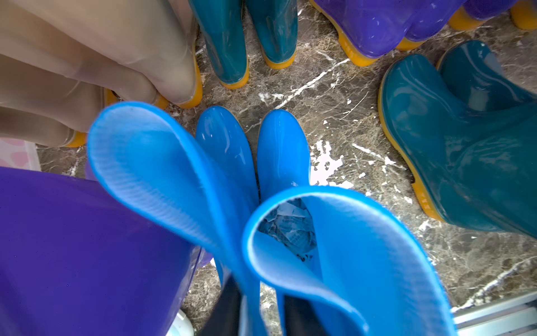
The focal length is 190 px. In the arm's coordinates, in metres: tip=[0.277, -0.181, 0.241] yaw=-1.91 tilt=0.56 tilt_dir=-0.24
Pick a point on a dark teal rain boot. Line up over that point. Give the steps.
Dark teal rain boot: at (467, 149)
Where the gripper would land: (262, 273)
Gap right in the picture: about 0.238 m
Gap up in the picture: about 0.082 m
Picture right, in the arm's axes = (cos(yaw), sin(yaw)) = (cos(-1.91), sin(-1.91)) = (-0.333, -0.943)
Picture up, in the arm's axes = (-sin(yaw), cos(yaw)) = (0.943, -0.333)
Move = gap right * picture right + gap up * picture up = 0.238 * (-0.333, -0.943) + 0.082 * (0.943, -0.333) = (-0.002, -0.252) m
New position = tip + move = (0.277, -0.181) + (-0.002, -0.252) = (0.275, -0.433) m
Length of the move = sqrt((-0.002)^2 + (-0.252)^2) = 0.252 m
Lined up already (within 0.02 m)? 0.252 >= 0.02, so no
